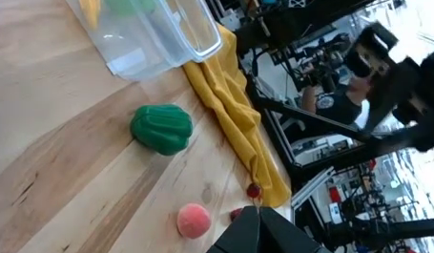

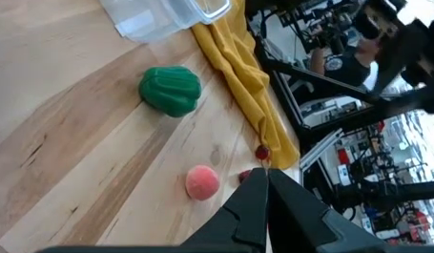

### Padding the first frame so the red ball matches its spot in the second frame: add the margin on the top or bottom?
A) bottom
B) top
A) bottom

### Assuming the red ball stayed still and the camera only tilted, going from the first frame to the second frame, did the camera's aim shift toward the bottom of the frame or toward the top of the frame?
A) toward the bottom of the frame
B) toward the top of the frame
A) toward the bottom of the frame

